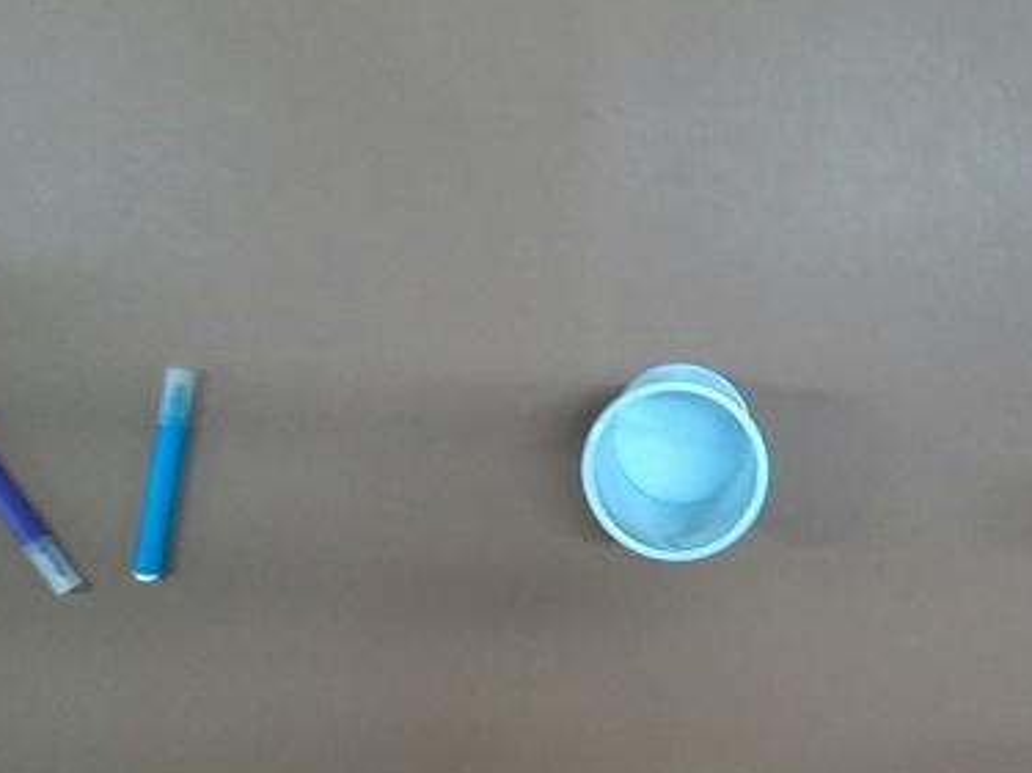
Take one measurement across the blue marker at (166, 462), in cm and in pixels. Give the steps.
True size ≈ 13.2 cm
Opposite edges: (147, 582), (182, 368)
Apparent size = √((182 - 147)² + (582 - 368)²) = 217 px
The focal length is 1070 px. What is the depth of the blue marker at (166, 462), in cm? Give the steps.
Depth = focal length · true size / apparent size = 1070 · 13.2 / 217 = 65.1 cm
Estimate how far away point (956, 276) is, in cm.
58.6
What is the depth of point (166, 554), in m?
0.646
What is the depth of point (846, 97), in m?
0.568
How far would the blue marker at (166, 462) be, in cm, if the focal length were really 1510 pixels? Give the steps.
Depth = focal length · true size / apparent size = 1510 · 13.2 / 217 = 91.9 cm
